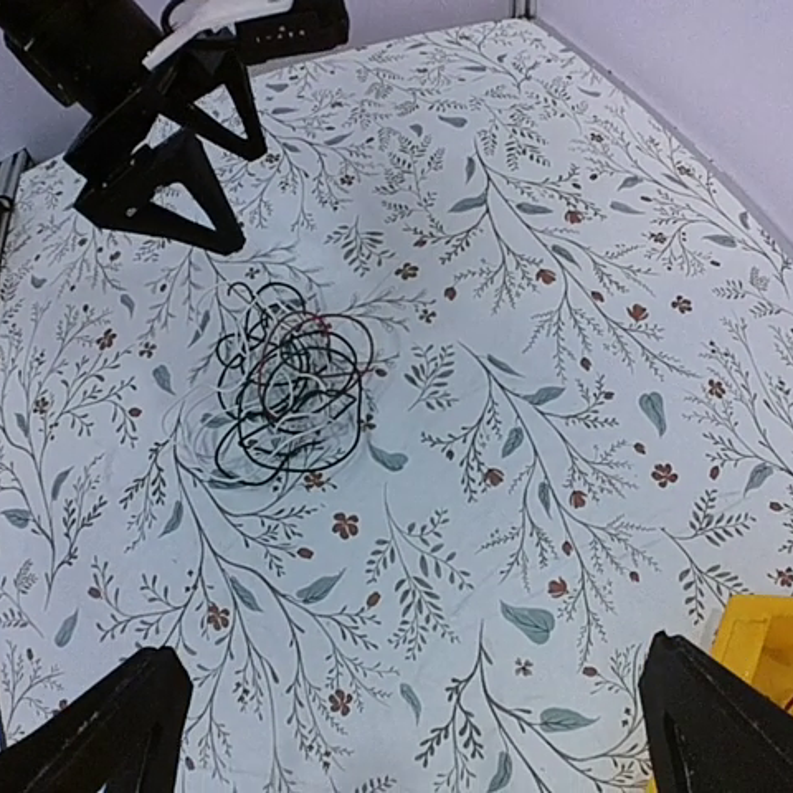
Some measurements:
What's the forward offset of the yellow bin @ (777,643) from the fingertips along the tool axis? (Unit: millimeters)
About 103 millimeters
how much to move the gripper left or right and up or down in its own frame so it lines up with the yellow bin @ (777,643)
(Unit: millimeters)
Right by 212 millimeters, then down by 148 millimeters
